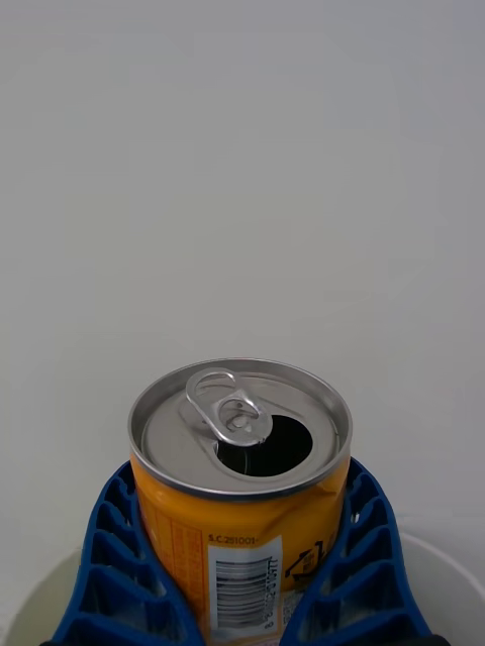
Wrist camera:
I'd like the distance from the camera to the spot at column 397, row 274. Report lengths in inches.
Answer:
roughly 13.7 inches
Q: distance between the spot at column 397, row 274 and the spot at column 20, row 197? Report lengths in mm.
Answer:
roughly 378 millimeters
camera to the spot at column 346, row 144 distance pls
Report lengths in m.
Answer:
roughly 0.346 meters
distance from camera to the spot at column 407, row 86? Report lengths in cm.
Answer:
roughly 33.2 centimeters
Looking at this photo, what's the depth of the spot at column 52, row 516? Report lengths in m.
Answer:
roughly 0.497 meters
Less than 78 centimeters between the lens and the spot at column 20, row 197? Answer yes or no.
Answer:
yes
